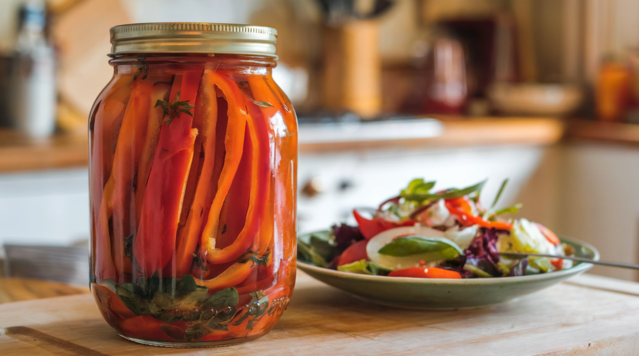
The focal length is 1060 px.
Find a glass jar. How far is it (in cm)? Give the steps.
Location: (193, 185)
Edges: (191, 346), (193, 24)
Span in the image = √((193 - 191)² + (346 - 24)²) = 322 px
Physical span ≈ 17.4 cm
Depth = focal length × physical span / span in the image = 1060 × 17.4 / 322 = 57.3 cm
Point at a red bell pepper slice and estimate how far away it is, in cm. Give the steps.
Location: (167, 186)
Edges: (146, 276), (192, 71)
Span in the image = √((192 - 146)² + (276 - 71)²) = 210 px
Physical span ≈ 11.2 cm
Depth = focal length × physical span / span in the image = 1060 × 11.2 / 210 = 56.5 cm
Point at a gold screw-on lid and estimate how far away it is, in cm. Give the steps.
Location: (193, 39)
Edges: (112, 36), (276, 39)
Span in the image = √((276 - 112)² + (39 - 36)²) = 164 px
Physical span ≈ 8.9 cm
Depth = focal length × physical span / span in the image = 1060 × 8.9 / 164 = 57.5 cm
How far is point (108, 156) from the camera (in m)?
0.578
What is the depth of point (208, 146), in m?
0.562
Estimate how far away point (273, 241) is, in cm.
58.9
